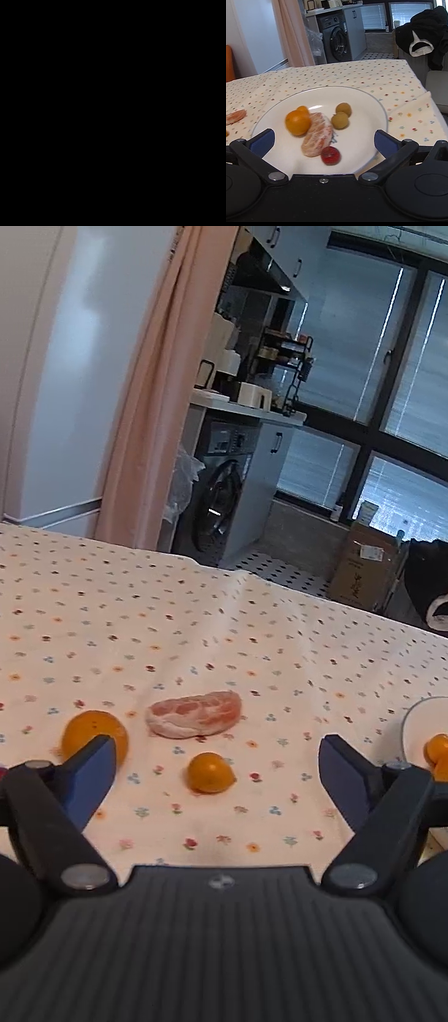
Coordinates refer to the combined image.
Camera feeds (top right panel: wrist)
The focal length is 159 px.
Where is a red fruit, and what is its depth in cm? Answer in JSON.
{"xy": [330, 155], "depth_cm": 18.8}
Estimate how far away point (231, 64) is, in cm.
102.3
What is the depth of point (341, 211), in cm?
4.0
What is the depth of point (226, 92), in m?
0.53
